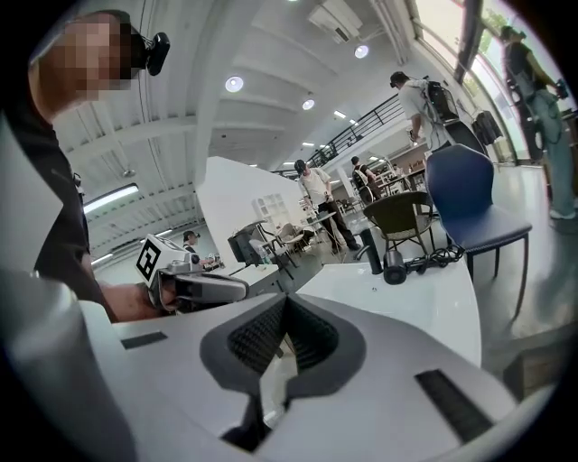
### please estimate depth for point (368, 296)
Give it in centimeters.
Roughly 37.4 centimeters.

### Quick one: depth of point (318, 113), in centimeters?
Roughly 468.9 centimeters.

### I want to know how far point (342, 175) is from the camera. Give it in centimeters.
Roughly 543.5 centimeters.

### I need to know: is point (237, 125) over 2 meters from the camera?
Yes.

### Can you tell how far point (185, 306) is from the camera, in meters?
Roughly 0.153 meters.

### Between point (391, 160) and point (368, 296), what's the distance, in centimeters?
Roughly 706.9 centimeters.

